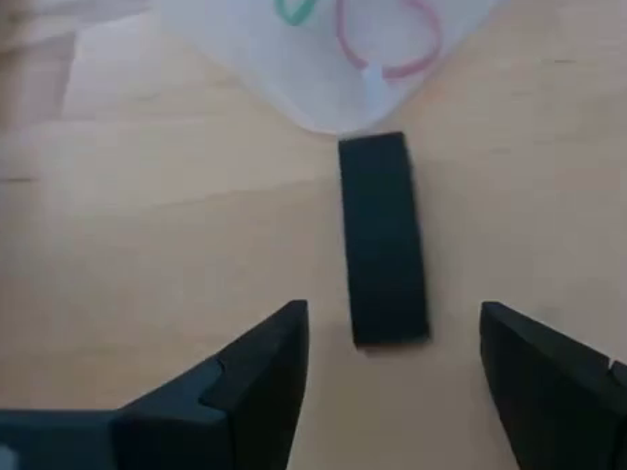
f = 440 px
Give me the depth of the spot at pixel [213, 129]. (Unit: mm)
about 159mm
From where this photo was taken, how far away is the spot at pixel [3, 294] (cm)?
about 16.0cm
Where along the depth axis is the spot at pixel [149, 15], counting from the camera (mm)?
about 192mm
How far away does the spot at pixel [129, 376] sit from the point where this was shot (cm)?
about 13.5cm
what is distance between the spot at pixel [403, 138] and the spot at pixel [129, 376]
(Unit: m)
about 0.107m
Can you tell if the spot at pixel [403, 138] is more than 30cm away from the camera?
no
